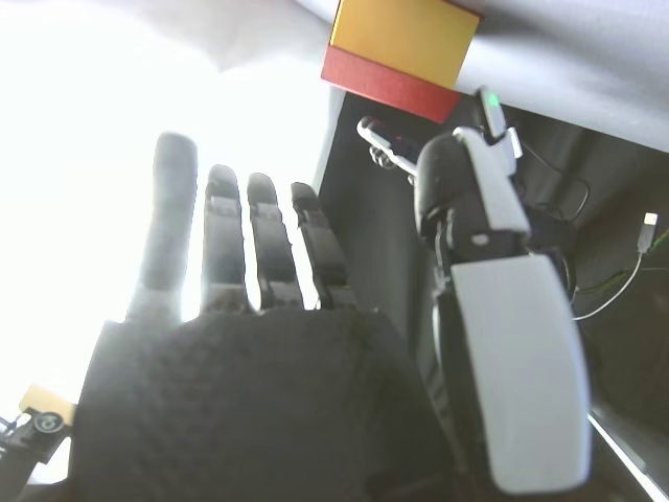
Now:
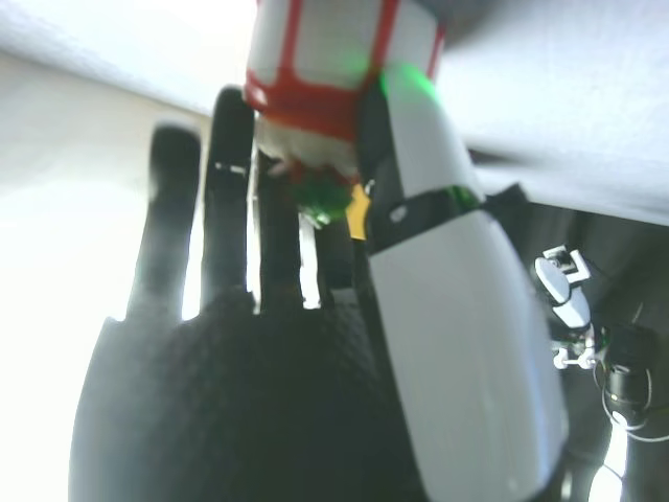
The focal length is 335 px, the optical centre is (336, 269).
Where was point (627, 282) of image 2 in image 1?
[616, 207]
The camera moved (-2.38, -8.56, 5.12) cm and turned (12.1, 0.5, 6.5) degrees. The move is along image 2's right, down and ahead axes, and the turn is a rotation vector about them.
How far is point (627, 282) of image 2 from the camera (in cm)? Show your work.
Same point in image 1: (616, 207)
Lens distortion: too large to triangulate
Estimated depth ≈ 70.5 cm
